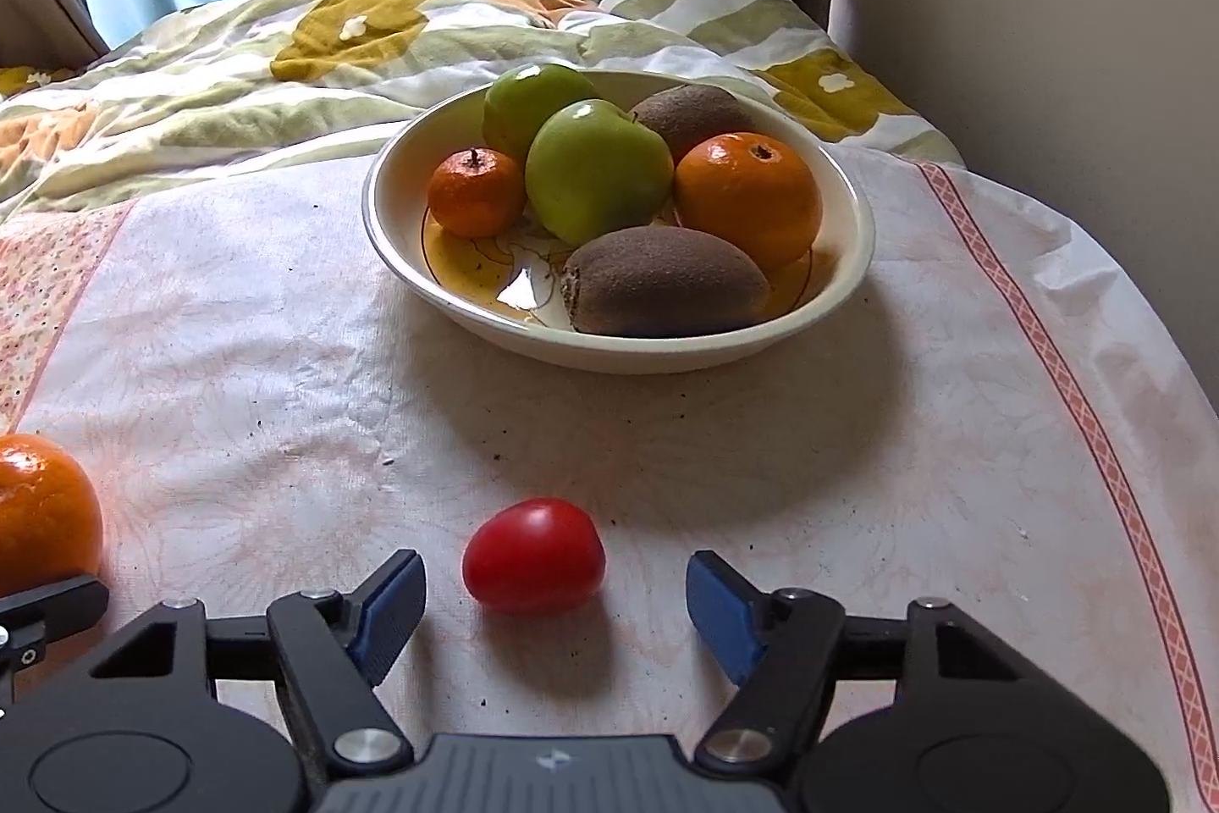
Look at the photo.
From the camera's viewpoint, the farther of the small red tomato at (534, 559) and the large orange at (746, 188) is the large orange.
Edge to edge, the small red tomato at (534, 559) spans 0.036 m.
